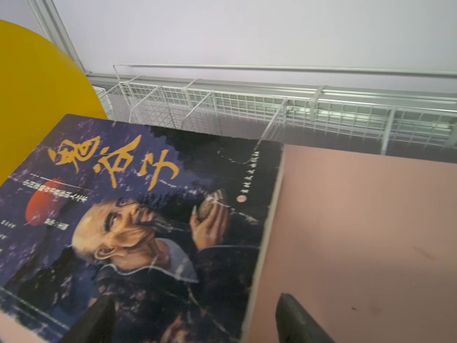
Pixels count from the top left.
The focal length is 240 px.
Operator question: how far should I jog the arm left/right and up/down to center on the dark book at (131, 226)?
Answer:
Left by 1.3 inches, then up by 0.2 inches
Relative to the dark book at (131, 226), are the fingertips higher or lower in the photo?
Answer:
Lower
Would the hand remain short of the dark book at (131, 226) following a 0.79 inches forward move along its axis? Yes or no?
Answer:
Yes
